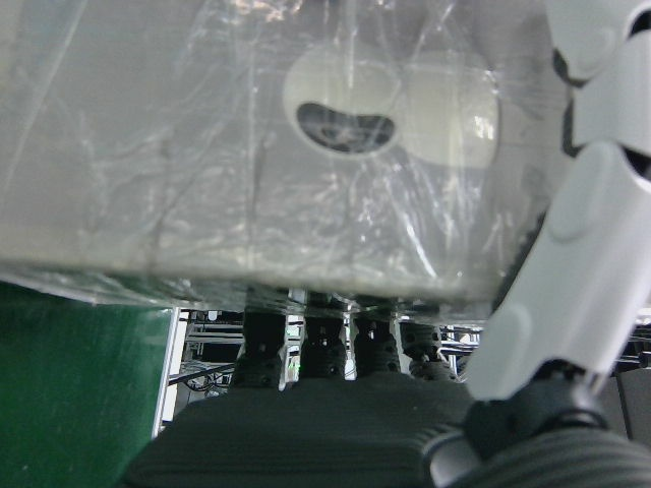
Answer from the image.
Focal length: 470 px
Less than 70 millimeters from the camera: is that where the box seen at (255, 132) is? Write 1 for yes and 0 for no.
0

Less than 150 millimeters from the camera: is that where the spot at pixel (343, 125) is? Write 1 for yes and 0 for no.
1

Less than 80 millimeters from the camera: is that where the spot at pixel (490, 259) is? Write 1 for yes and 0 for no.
0

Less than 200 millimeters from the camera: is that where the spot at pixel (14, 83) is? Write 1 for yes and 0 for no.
1

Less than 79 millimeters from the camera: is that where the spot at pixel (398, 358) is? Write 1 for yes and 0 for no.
0

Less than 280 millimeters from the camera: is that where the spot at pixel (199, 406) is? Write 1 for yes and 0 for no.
1

